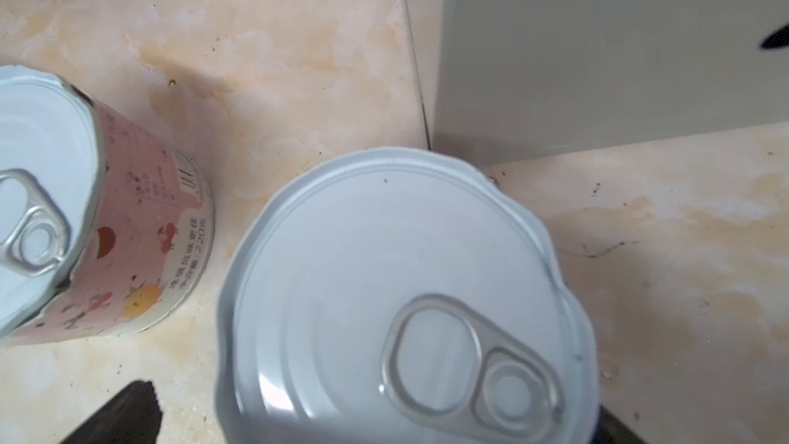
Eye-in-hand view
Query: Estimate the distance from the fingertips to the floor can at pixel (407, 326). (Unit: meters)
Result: 0.030 meters away.
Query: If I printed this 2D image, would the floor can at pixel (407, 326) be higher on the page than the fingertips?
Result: Yes.
